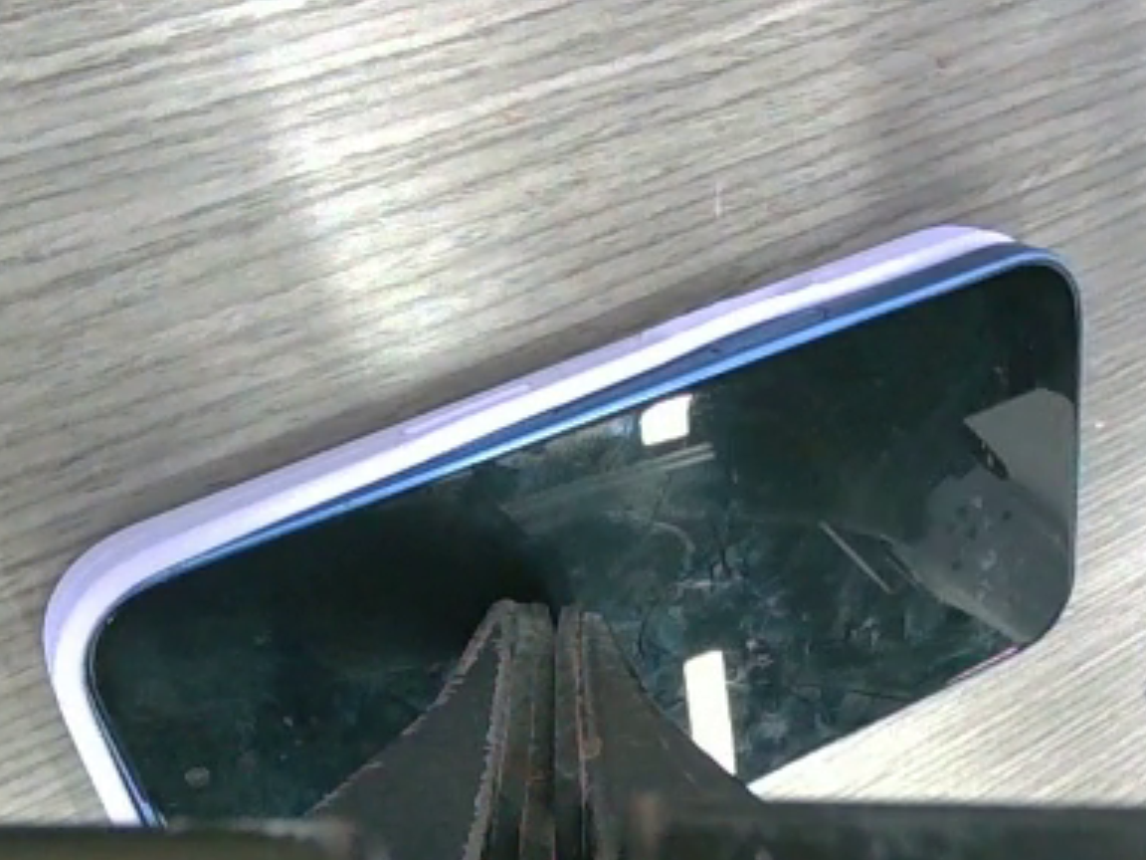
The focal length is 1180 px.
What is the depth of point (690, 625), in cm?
16.6
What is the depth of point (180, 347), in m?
0.135
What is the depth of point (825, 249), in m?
0.172
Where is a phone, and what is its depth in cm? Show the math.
Pixel: (804, 488)
Edge pixels: (96, 784), (1075, 412)
Span in the image = √((1075 − 96)² + (784 − 412)²) = 1047 px
Physical span ≈ 15.0 cm
Depth = focal length × physical span / span in the image = 1180 × 15.0 / 1047 = 16.9 cm
